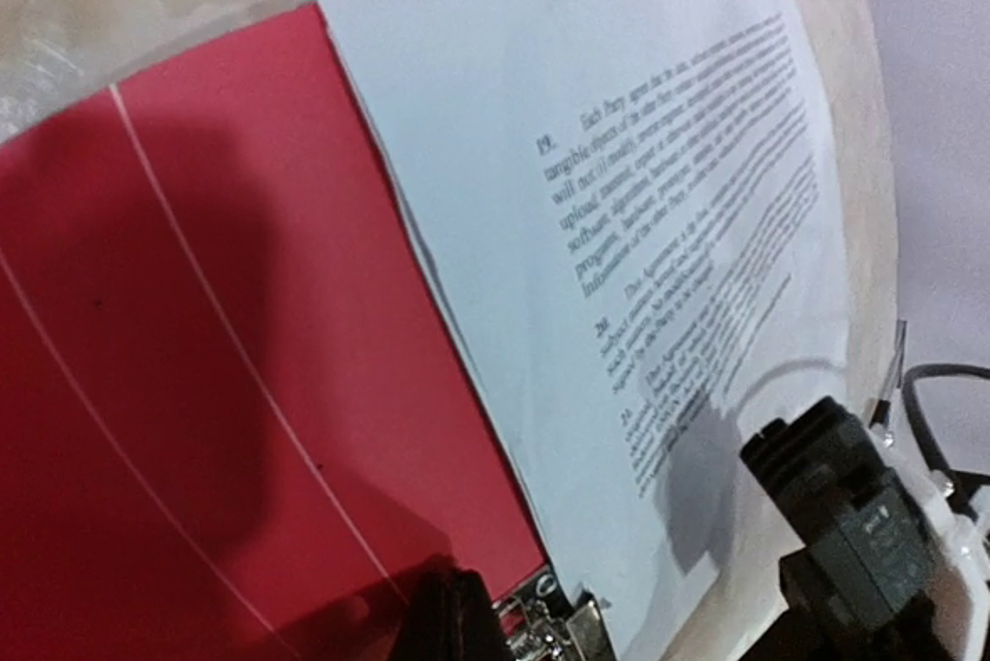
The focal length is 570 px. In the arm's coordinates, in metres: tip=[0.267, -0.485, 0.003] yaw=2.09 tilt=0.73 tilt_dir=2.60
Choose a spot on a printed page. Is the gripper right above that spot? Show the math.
Printed page: at (595, 105)
Going straight down, the gripper lands at: (441, 588)
Error right in the image ≈ 0.039 m
Error up in the image ≈ 0.090 m
Image right, in the arm's axes = (cos(yaw), sin(yaw)) = (cos(2.09), sin(2.09)) = (-0.496, 0.868)
Image up, in the arm's axes = (-sin(yaw), cos(yaw)) = (-0.868, -0.496)
Move = error right * image right + error up * image up = 0.039 * (-0.496, 0.868) + 0.090 * (-0.868, -0.496) = (-0.097, -0.011) m
New position = tip + move = (0.267, -0.485) + (-0.097, -0.011) = (0.170, -0.496) m
Length of the move = sqrt((-0.097)^2 + (-0.011)^2) = 0.098 m
Lined up (within 0.02 m)? 0.098 >= 0.02, so no
